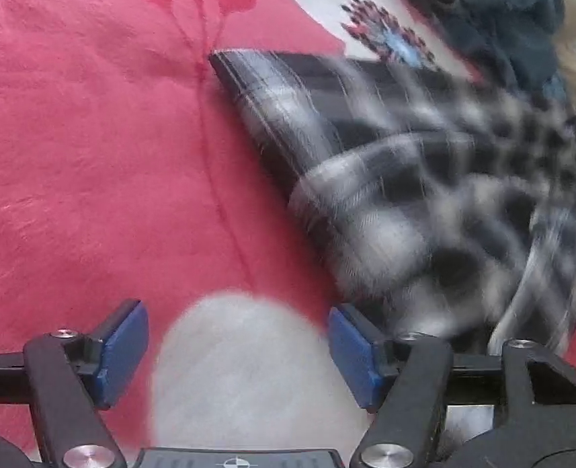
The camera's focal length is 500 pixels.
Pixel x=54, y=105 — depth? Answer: 0.180 metres
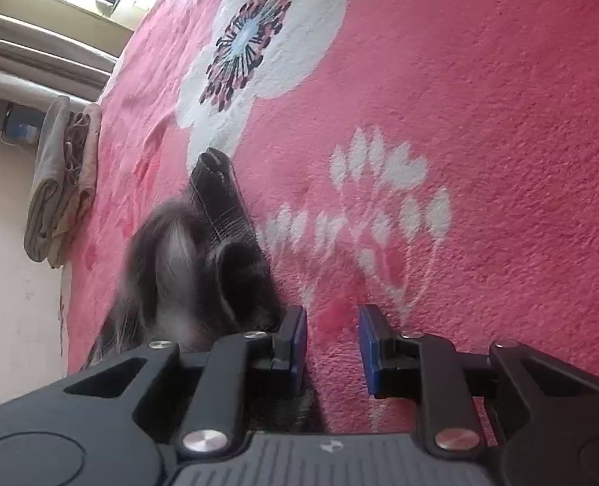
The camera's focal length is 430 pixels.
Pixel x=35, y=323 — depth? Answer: 1.230 metres
